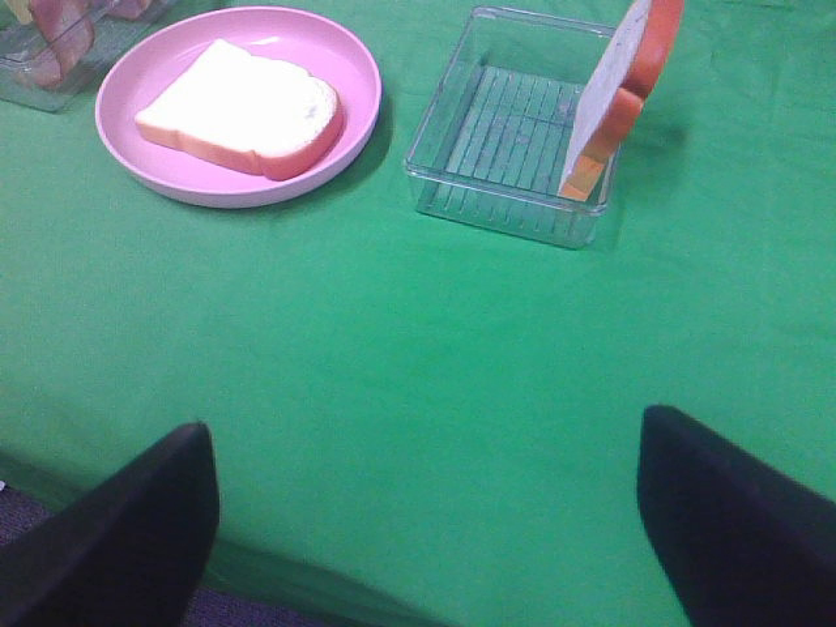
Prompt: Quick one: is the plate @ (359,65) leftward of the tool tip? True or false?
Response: true

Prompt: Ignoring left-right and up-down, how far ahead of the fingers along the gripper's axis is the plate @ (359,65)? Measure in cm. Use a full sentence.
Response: Along the tool axis, the plate @ (359,65) sits beyond the tool tip by 43.5 centimetres.

